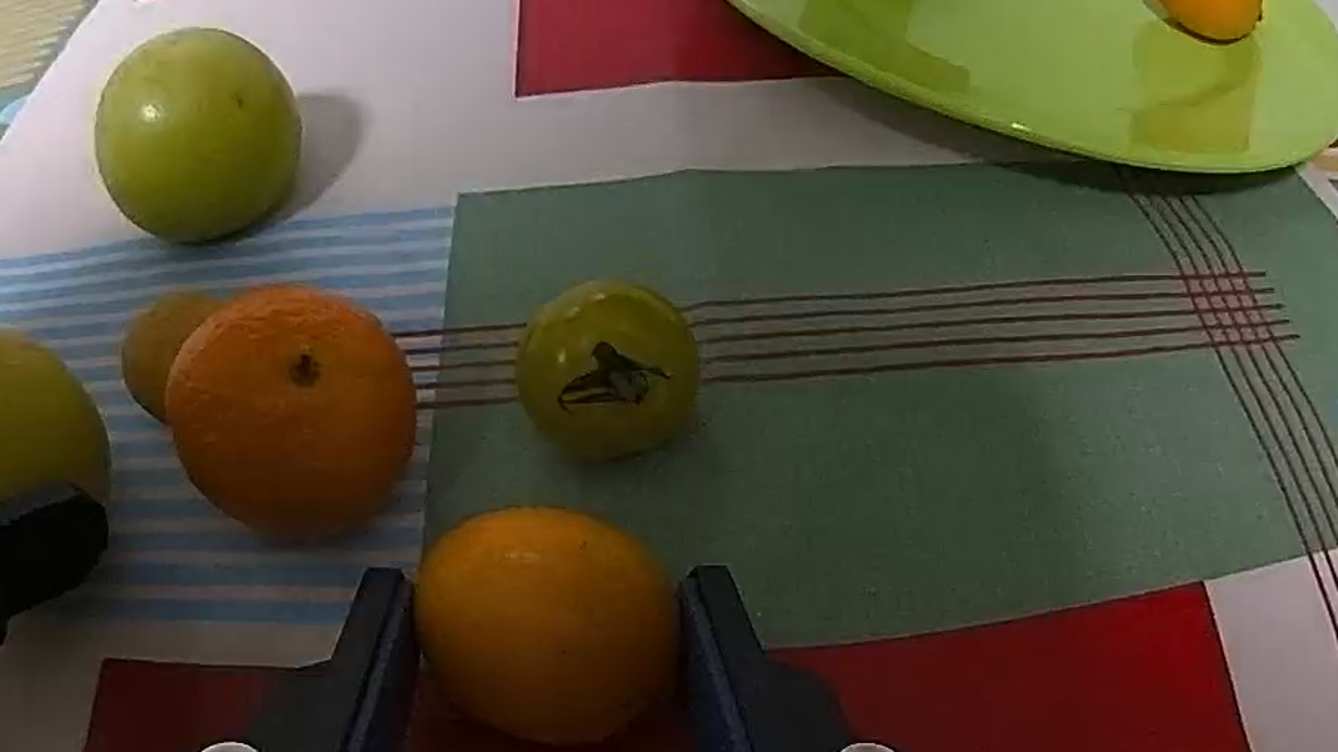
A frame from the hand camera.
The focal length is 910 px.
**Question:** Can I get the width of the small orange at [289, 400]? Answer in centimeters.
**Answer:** About 4.0 cm

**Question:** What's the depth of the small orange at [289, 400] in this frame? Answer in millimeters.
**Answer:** About 127 mm

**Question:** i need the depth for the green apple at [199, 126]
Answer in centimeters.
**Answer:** About 17.9 cm

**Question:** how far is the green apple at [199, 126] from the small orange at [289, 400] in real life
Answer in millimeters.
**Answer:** About 83 mm

